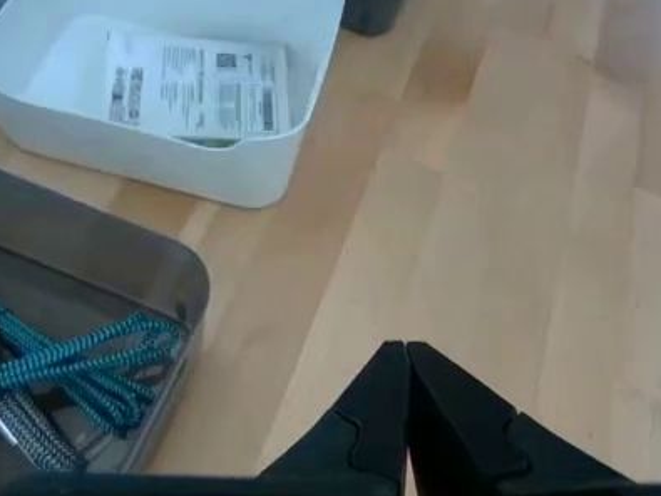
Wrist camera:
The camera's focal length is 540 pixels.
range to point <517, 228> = 0.37 meters
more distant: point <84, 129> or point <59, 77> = Point <59, 77>
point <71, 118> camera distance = 0.29 meters
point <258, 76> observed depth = 0.37 meters
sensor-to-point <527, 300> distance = 0.34 meters
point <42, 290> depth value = 0.30 meters
